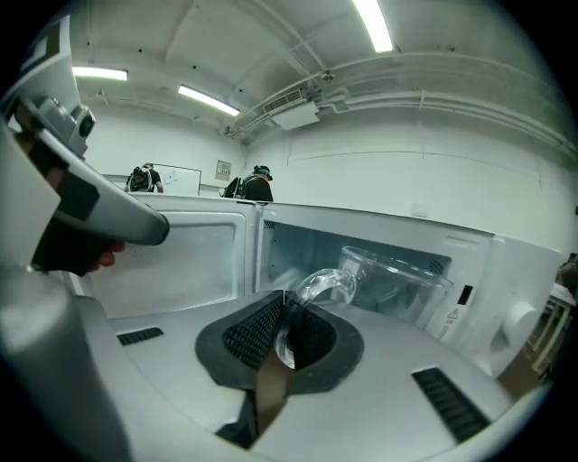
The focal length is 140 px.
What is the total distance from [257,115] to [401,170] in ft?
10.47

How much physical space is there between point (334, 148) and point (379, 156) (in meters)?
0.84

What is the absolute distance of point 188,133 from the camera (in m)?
2.66

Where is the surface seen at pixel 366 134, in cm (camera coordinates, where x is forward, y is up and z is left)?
(189.5, 159.0, -134.9)

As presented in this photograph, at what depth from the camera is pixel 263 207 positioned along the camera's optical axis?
254 millimetres

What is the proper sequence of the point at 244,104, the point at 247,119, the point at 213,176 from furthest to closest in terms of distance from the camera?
the point at 213,176 → the point at 247,119 → the point at 244,104

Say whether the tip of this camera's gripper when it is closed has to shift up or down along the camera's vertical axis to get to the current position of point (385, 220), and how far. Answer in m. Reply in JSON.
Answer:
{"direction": "up", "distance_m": 0.060}

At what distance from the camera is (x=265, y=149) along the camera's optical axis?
3.41m

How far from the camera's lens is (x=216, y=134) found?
319.3cm

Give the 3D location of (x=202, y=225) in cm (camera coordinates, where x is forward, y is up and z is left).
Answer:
(18.8, 0.3, 12.9)

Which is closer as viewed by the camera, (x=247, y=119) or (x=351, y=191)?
(x=351, y=191)

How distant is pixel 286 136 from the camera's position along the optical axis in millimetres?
2962

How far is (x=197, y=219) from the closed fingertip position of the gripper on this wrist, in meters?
0.16

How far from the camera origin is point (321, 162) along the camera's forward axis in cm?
246.3

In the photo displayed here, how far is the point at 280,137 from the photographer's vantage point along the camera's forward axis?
309.3 cm

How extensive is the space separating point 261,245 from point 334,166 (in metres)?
2.50

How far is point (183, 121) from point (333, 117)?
365.5 centimetres

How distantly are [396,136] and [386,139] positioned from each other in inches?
6.16

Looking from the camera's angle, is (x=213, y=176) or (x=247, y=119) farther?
(x=213, y=176)

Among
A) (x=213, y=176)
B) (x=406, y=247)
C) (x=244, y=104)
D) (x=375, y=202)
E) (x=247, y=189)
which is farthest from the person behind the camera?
(x=213, y=176)

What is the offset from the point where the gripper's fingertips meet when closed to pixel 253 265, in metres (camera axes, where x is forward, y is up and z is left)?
(0.163, -0.026, 0.064)

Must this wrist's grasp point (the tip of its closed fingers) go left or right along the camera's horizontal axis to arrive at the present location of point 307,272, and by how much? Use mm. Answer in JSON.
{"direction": "right", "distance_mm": 72}

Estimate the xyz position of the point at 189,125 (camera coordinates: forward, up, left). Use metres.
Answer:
(2.616, 2.660, 2.580)

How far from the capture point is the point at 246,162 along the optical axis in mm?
4001

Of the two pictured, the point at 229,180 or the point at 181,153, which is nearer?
the point at 181,153

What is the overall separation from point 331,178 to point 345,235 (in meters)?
2.47

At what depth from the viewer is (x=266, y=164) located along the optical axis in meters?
3.40
